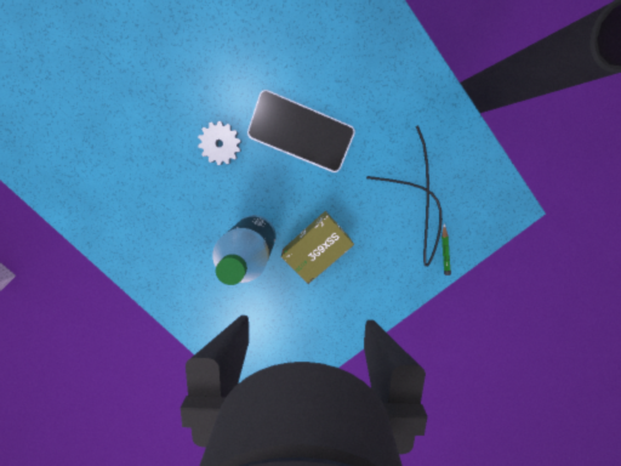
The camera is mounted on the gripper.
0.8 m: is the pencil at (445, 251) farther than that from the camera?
no
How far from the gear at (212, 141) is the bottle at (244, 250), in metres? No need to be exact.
Straight line: 0.18 m.
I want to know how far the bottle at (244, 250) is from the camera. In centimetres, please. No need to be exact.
Roughly 32 cm.
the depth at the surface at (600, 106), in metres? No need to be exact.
About 1.06 m from the camera.
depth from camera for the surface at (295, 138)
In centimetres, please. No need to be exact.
Around 41 cm.
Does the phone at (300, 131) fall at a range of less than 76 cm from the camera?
yes
